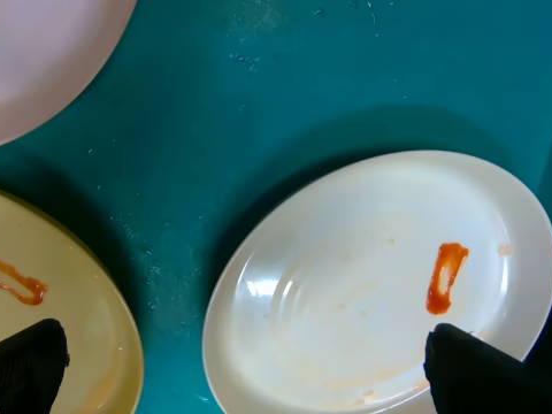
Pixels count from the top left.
- Tell me if the surface at [78, 329] is farther away than the surface at [90, 20]. Yes or no?
= yes
- Tell me if the surface at [528, 378] is farther away than the surface at [324, 144]. Yes or no?
= no
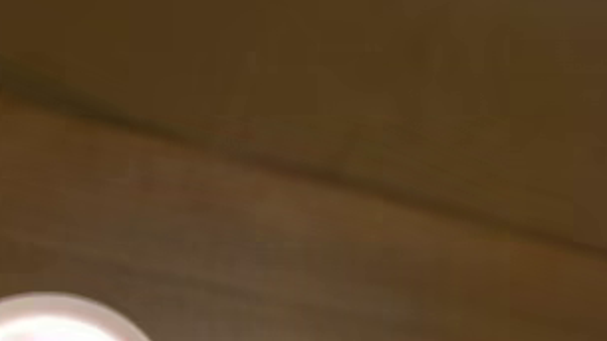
- Tell me if the surface at [467, 195] is farther away than the surface at [151, 98]. Yes or no?
= yes
- Tell me if the surface at [516, 310] is farther away than the surface at [241, 64]. Yes or no?
= yes
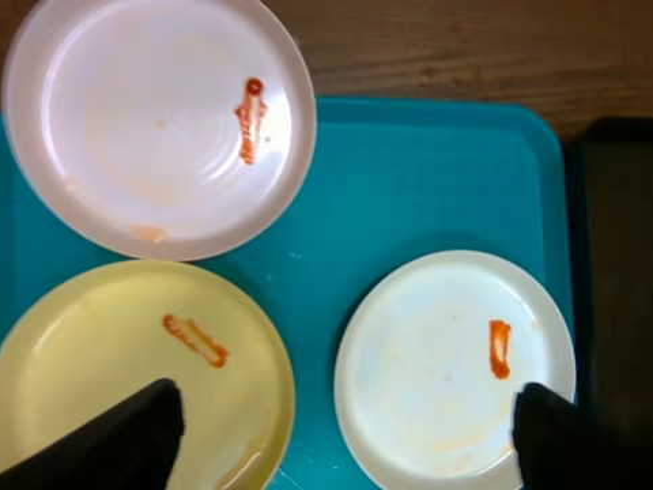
- Tell me if the surface at [597, 207] is farther away than the surface at [301, 125]. Yes or no?
= yes
